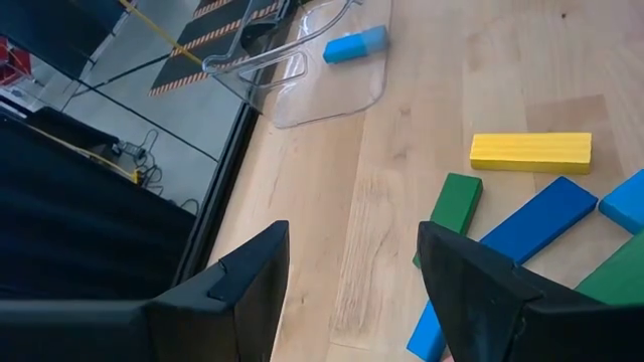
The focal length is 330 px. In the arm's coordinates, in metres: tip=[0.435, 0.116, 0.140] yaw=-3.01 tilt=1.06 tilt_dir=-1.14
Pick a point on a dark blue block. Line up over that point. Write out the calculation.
Dark blue block: at (565, 202)
Going straight down, the gripper lands at: (444, 328)
Error right in the image ≈ 0.090 m
Error up in the image ≈ 0.060 m
Image right, in the arm's axes = (cos(yaw), sin(yaw)) = (cos(-3.01), sin(-3.01)) = (-0.991, -0.131)
Image up, in the arm's axes = (-sin(yaw), cos(yaw)) = (0.131, -0.991)
Move = error right * image right + error up * image up = 0.090 * (-0.991, -0.131) + 0.060 * (0.131, -0.991) = (-0.081, -0.071) m
Target = tip + move = (0.435, 0.116) + (-0.081, -0.071) = (0.354, 0.045) m
Distance to move = sqrt((-0.081)^2 + (-0.071)^2) = 0.108 m
Lined up already (within 0.02 m)? 0.108 >= 0.02, so no
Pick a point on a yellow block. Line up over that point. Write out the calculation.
Yellow block: at (535, 152)
Going straight down, the gripper lands at: (444, 328)
Error right in the image ≈ 0.087 m
Error up in the image ≈ 0.099 m
Image right, in the arm's axes = (cos(yaw), sin(yaw)) = (cos(-3.01), sin(-3.01)) = (-0.991, -0.131)
Image up, in the arm's axes = (-sin(yaw), cos(yaw)) = (0.131, -0.991)
Move = error right * image right + error up * image up = 0.087 * (-0.991, -0.131) + 0.099 * (0.131, -0.991) = (-0.073, -0.110) m
Target = tip + move = (0.435, 0.116) + (-0.073, -0.110) = (0.362, 0.006) m
Distance to move = sqrt((-0.073)^2 + (-0.110)^2) = 0.132 m
Lined up already (within 0.02 m)? 0.132 >= 0.02, so no
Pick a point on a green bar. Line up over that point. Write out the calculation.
Green bar: at (459, 196)
Going straight down, the gripper lands at: (444, 328)
Error right in the image ≈ 0.032 m
Error up in the image ≈ 0.082 m
Image right, in the arm's axes = (cos(yaw), sin(yaw)) = (cos(-3.01), sin(-3.01)) = (-0.991, -0.131)
Image up, in the arm's axes = (-sin(yaw), cos(yaw)) = (0.131, -0.991)
Move = error right * image right + error up * image up = 0.032 * (-0.991, -0.131) + 0.082 * (0.131, -0.991) = (-0.021, -0.085) m
Target = tip + move = (0.435, 0.116) + (-0.021, -0.085) = (0.414, 0.031) m
Distance to move = sqrt((-0.021)^2 + (-0.085)^2) = 0.088 m
Lined up already (within 0.02 m)? 0.088 >= 0.02, so no
